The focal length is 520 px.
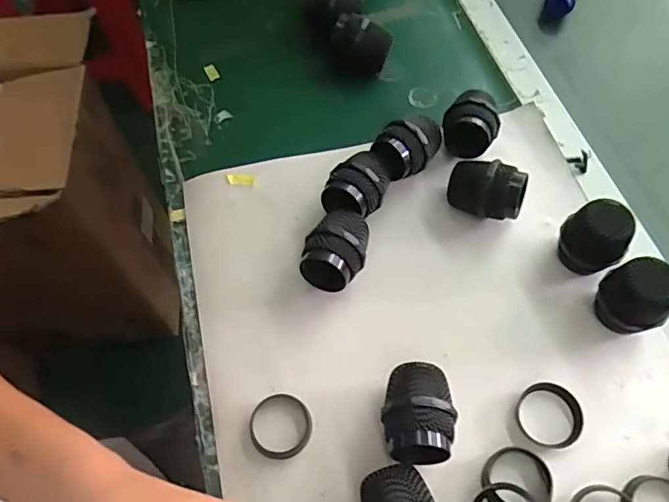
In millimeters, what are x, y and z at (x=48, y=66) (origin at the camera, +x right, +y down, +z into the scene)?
(-480, -311, 868)

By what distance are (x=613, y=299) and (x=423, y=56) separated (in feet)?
1.031

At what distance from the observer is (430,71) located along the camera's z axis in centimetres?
53.6

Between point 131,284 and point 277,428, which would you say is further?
point 131,284

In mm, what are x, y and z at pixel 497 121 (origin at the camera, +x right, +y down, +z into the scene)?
(143, -113, 454)

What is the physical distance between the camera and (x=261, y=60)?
1.806 ft

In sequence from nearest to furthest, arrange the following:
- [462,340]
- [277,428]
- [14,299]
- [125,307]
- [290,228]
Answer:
[277,428] → [462,340] → [290,228] → [14,299] → [125,307]

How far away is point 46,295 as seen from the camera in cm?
96.9

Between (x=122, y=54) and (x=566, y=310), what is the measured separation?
1.076 metres

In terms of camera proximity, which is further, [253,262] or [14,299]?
[14,299]

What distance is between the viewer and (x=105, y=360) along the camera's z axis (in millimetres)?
1274

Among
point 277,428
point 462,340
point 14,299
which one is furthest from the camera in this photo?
point 14,299

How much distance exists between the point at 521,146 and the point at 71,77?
28.49 inches

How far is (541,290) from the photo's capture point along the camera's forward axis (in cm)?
41.4

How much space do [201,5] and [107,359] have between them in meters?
0.963

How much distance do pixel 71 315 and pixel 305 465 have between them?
85.8cm

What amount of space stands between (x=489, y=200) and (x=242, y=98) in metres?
0.269

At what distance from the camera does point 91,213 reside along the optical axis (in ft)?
2.664

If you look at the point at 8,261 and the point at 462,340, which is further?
the point at 8,261

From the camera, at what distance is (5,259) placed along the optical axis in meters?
0.850

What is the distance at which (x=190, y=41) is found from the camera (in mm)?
565

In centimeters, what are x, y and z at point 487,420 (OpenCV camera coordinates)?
(10.9, 12.0, 36.6)

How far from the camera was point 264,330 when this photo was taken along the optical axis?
400 mm
